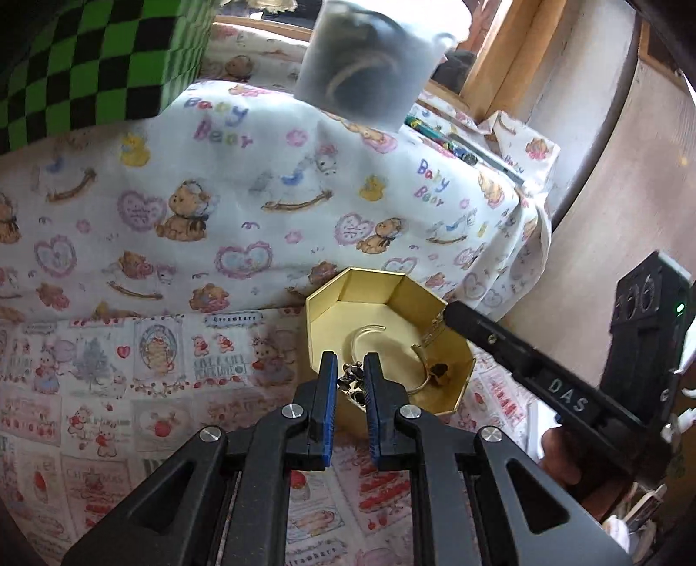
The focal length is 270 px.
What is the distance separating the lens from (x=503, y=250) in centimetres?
24.6

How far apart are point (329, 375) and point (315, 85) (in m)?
0.152

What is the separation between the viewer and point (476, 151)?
0.215 m

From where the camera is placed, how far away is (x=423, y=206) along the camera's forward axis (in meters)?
0.171

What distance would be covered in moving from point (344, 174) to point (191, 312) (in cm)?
14.2

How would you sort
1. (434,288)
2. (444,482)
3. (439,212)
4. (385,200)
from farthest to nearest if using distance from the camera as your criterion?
1. (434,288)
2. (439,212)
3. (385,200)
4. (444,482)

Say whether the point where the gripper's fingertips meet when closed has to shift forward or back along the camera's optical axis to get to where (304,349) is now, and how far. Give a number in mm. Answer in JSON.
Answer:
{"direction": "forward", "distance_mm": 31}

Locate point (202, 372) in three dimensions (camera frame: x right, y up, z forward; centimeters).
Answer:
(-9.1, -5.2, 14.6)

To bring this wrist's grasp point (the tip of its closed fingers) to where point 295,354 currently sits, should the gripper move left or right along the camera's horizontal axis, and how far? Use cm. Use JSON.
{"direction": "left", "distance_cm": 3.6}

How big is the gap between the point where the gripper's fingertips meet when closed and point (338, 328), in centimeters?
7.9

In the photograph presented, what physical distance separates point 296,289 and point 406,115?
0.487ft

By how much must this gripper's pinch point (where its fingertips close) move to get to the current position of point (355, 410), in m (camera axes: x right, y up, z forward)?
(0.005, -0.030, 0.004)

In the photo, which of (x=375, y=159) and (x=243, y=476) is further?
(x=375, y=159)

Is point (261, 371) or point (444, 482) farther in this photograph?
point (261, 371)

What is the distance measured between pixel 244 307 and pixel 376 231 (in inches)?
4.43

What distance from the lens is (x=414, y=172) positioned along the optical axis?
147 mm

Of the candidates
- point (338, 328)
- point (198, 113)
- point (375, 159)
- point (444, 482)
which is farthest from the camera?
point (338, 328)

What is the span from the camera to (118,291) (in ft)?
0.424

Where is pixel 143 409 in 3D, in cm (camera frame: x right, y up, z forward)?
(-12.0, -7.1, 11.3)

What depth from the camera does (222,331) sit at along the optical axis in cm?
17.0

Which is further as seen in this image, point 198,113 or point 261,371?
point 261,371

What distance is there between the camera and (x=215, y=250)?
14.2 centimetres

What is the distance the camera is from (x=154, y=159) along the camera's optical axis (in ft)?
0.284

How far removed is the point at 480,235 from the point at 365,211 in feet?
0.433

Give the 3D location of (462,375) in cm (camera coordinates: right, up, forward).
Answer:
(8.3, -6.0, 17.2)

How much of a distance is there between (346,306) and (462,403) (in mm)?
130

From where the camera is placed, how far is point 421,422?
0.072 metres
